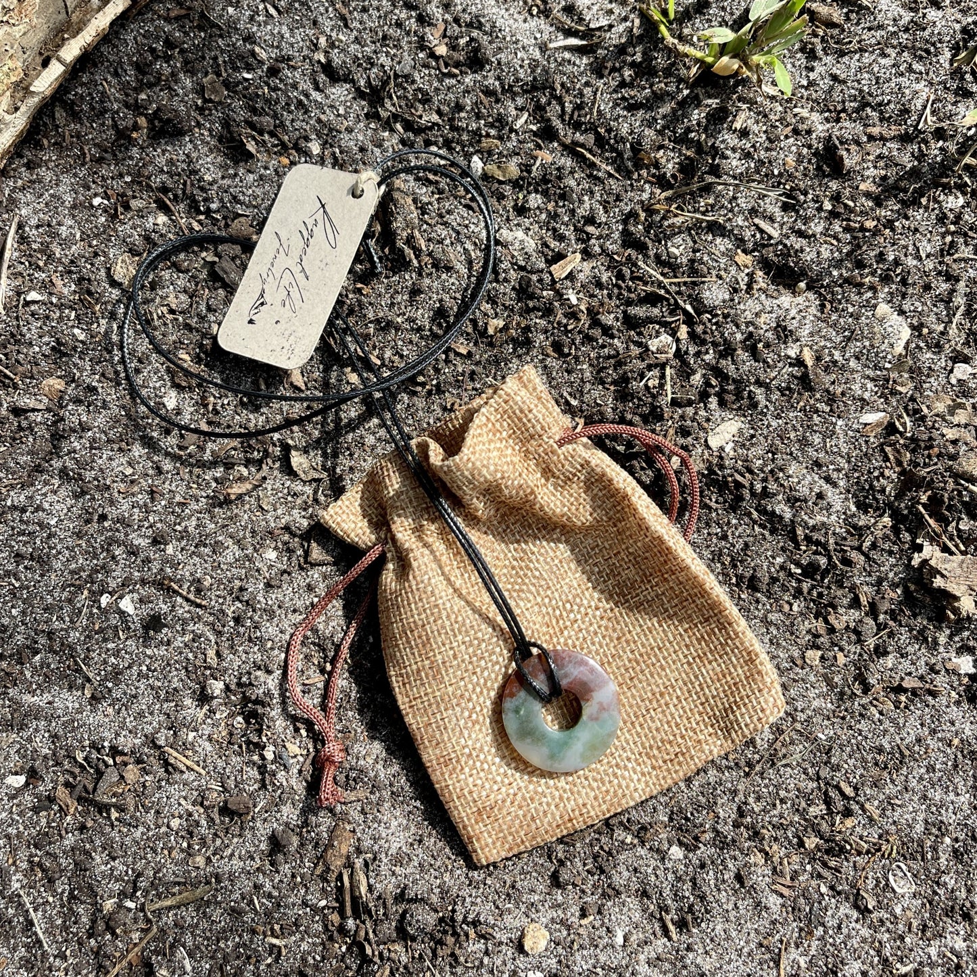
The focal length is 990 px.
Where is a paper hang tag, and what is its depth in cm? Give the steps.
Position in the image: (297, 267)
Opposite edges: (254, 359), (342, 171)
Size in the image = sqrt((342 - 254)^2 + (359 - 171)^2) = 208 px
Physical size: about 5.7 cm
Depth = focal length * physical size / size in the image = 990 * 5.7 / 208 = 27.1 cm
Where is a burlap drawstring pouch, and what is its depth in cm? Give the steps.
Position in the image: (562, 602)
Opposite edges: (417, 441), (667, 785)
Size in the image = sqrt((667 - 417)^2 + (785 - 441)^2) = 425 px
Physical size: about 11.2 cm
Depth = focal length * physical size / size in the image = 990 * 11.2 / 425 = 26.1 cm
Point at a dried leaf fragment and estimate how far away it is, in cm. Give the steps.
Position in the image: (335, 851)
Opposite edges: (326, 880), (346, 821)
Size in the image = sqrt((346 - 326)^2 + (880 - 821)^2) = 62 px
Physical size: about 1.6 cm
Depth = focal length * physical size / size in the image = 990 * 1.6 / 62 = 25.5 cm
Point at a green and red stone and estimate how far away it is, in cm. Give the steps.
Position in the image: (575, 737)
Opposite edges: (527, 759), (600, 666)
Size in the image = sqrt((600 - 527)^2 + (759 - 666)^2) = 118 px
Physical size: about 3.0 cm
Depth = focal length * physical size / size in the image = 990 * 3.0 / 118 = 25.2 cm
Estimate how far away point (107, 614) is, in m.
0.266
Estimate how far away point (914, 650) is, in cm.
26.9
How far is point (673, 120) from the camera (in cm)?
27.7
